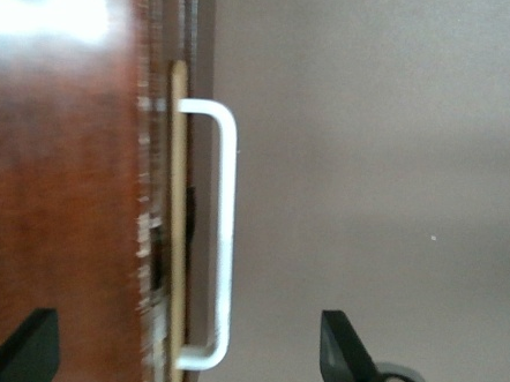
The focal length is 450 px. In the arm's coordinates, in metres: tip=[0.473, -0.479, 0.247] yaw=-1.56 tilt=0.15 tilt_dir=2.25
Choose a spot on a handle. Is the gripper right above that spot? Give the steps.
Handle: pixel (196, 358)
Going straight down, the gripper lands at: (219, 239)
Gap right in the image ≈ -0.015 m
Gap up in the image ≈ -0.078 m
Image right, in the arm's axes = (cos(yaw), sin(yaw)) = (cos(-1.56), sin(-1.56)) = (0.011, -1.000)
Image up, in the arm's axes = (-sin(yaw), cos(yaw)) = (1.000, 0.011)
Move = gap right · image right + gap up · image up = -0.015 · (0.011, -1.000) + (-0.078) · (1.000, 0.011) = (-0.078, 0.014) m
Target = tip + move = (0.473, -0.479) + (-0.078, 0.014) = (0.395, -0.465) m
Distance to move = √((-0.078)² + 0.014²) = 0.079 m
Lined up (within 0.02 m)? 0.079 ≥ 0.02, so no
